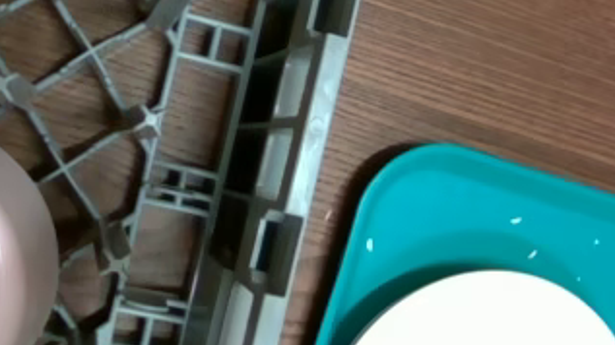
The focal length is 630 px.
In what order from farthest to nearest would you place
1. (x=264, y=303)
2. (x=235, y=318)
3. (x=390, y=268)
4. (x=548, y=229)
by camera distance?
(x=548, y=229)
(x=390, y=268)
(x=235, y=318)
(x=264, y=303)

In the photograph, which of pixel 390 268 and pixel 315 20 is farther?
pixel 390 268

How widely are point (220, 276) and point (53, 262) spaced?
71mm

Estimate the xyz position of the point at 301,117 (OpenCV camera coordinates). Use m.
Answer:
(-0.003, -0.020, 0.230)

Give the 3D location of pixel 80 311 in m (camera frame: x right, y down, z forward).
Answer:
(-0.108, 0.066, 0.287)

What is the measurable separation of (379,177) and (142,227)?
0.400 ft

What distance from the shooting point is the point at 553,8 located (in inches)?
15.13

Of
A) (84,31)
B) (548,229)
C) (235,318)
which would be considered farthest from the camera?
(548,229)

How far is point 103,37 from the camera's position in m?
0.287

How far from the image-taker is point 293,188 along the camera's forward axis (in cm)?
22.5

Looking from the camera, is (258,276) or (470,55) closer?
(258,276)

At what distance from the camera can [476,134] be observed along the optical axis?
37.0 centimetres

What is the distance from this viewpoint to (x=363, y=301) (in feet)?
1.141

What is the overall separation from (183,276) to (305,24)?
0.136m

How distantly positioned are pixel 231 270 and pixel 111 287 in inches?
2.76

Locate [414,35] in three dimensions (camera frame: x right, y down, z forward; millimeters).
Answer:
(56, -74, 355)

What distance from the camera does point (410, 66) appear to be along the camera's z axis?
0.355 meters

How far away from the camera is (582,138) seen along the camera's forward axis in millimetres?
395

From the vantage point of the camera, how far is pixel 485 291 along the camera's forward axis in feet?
1.158

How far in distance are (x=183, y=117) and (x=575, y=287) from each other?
24.7 centimetres

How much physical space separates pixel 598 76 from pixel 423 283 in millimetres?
160

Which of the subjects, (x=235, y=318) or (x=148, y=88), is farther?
(x=148, y=88)

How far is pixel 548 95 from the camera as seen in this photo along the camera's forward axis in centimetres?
38.6
